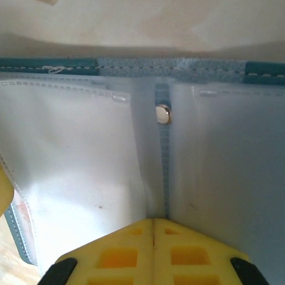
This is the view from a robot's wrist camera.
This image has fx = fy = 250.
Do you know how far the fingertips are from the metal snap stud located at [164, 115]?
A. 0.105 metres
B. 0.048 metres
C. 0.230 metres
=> B.
